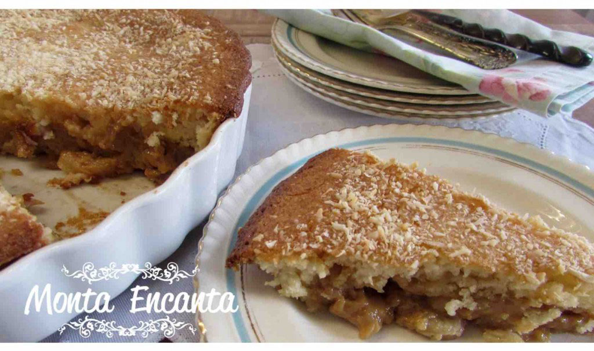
Input: Give me the range from the camera to the stack of plate. Use cm. Leave out the unit.
Output: 43.1
Input: Quick question, how long is the stack of plate? Use cm. Leave out the unit.
Output: 17.0
